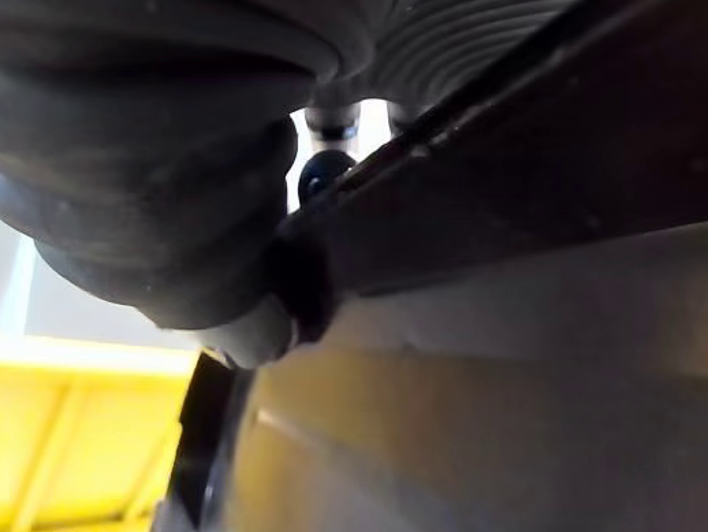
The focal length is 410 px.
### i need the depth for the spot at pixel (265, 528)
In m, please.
0.147 m from the camera.

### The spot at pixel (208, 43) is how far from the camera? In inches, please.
I'd estimate 2.0 in.

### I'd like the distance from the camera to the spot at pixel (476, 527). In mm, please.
It's about 71 mm away.

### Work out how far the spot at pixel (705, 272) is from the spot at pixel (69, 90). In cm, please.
My estimate is 7.6 cm.

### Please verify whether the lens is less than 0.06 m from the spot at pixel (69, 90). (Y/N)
Y

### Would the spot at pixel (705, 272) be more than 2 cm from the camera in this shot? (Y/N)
Y

